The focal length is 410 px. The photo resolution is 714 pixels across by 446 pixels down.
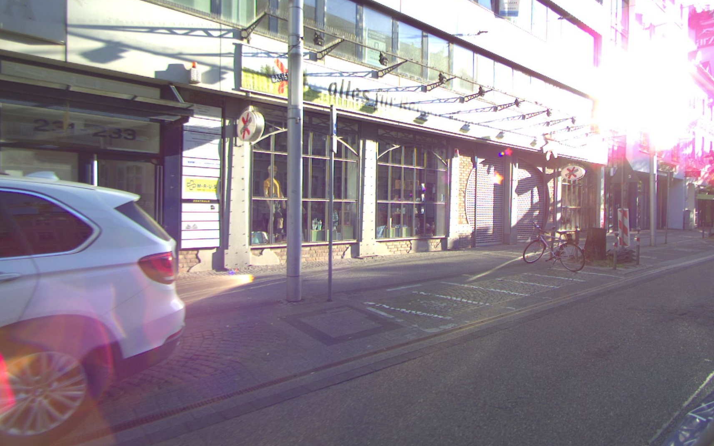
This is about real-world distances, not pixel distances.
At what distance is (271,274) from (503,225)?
10.8 m

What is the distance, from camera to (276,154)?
18820mm

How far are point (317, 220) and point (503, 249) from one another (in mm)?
6590

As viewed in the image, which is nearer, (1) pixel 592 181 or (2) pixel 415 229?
(2) pixel 415 229

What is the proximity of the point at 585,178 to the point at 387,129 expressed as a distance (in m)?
13.7

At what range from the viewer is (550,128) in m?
16.6

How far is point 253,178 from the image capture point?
946cm

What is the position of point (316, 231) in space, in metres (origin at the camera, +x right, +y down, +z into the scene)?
(-1.04, 0.21, 10.61)

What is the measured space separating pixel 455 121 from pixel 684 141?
26075 millimetres

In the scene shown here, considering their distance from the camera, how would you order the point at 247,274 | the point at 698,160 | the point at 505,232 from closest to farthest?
the point at 247,274
the point at 505,232
the point at 698,160

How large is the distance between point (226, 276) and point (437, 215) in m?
7.92

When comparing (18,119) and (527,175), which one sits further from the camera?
(527,175)

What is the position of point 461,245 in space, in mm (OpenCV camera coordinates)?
(3616, 747, 14209)

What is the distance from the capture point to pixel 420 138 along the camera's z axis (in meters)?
14.5

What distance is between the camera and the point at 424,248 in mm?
13094

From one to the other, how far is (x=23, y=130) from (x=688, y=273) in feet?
53.5

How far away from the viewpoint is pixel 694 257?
13.1 metres

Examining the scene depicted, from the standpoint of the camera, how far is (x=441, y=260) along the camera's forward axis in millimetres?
10855

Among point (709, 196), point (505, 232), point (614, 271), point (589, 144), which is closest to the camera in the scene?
point (614, 271)

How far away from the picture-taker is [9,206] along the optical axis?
2.76 m

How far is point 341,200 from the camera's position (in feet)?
36.0

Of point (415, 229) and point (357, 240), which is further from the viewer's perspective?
point (415, 229)

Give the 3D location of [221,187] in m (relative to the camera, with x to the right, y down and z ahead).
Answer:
(-2.91, -0.73, 9.00)
